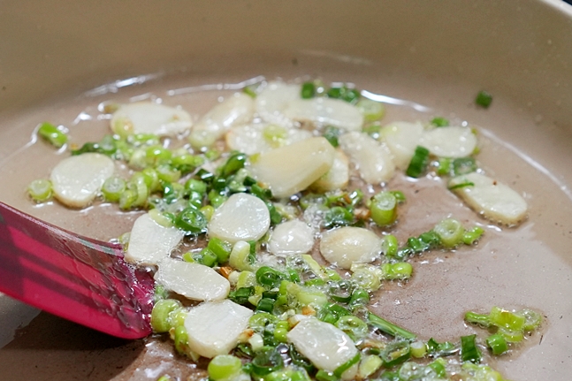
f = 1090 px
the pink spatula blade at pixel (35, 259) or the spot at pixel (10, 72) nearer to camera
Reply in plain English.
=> Going with the pink spatula blade at pixel (35, 259).
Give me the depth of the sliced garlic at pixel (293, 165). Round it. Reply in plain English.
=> Close to 36 centimetres.
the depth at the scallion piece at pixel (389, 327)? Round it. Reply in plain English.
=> Roughly 32 centimetres from the viewpoint.
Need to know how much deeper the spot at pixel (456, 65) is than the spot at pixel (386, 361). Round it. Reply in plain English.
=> Estimated 9 centimetres.
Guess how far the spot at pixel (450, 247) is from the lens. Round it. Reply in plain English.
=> Roughly 35 centimetres.
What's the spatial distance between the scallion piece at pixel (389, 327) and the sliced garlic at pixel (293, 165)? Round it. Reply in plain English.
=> Estimated: 7 centimetres.
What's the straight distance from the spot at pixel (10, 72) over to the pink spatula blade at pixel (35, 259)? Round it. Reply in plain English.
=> 11 centimetres
